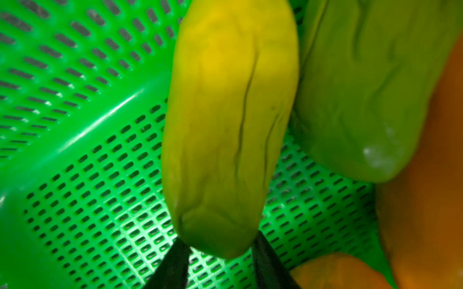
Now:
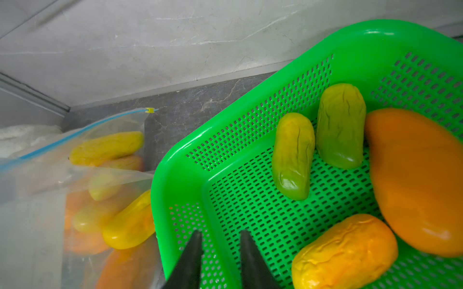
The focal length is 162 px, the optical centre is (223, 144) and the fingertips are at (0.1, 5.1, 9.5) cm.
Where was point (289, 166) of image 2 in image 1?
[208, 190]
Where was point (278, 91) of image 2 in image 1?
out of view
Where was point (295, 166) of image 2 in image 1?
[229, 192]
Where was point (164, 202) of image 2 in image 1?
out of view
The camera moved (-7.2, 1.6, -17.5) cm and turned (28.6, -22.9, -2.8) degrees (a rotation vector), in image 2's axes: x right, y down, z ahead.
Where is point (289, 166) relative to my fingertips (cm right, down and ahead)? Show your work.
Same point in image 1: (208, 190)
Lens distortion: small
With the camera's turn undone = (208, 190) rotated by (-28.6, 22.9, 2.8) degrees = (277, 311)
Parallax in y = 311 - 166 = 145 px
Pixels from centre = 311 - 144 = 167 px
Depth = (focal length · move down - pixels from centre · move ahead) / parallax = (162 · 1.6 - 167 · (-17.5)) / 145 = (259.2 - (-2922.5)) / 145 = 3181.7 / 145 = 21.9 cm
Right of the camera ≈ 9.0 cm
Down from the camera ≈ 2.7 cm
Offset = (right, down, depth) - fingertips = (9.0, 2.7, 21.9) - (0.1, 5.1, 9.5) = (8.9, -2.4, 12.4) cm
Would closing now pinch that exact spot? no
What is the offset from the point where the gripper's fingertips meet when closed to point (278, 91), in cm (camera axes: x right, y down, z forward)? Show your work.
Same point in image 1: out of view, so can't triangulate
Depth by eye ≈ 22.0 cm
Right of the camera ≈ 7.5 cm
Down from the camera ≈ -6.8 cm
Offset = (right, down, depth) - fingertips = (7.5, -6.8, 22.0) - (0.1, 5.1, 9.5) = (7.4, -11.9, 12.5) cm
Would closing now pinch that exact spot? no
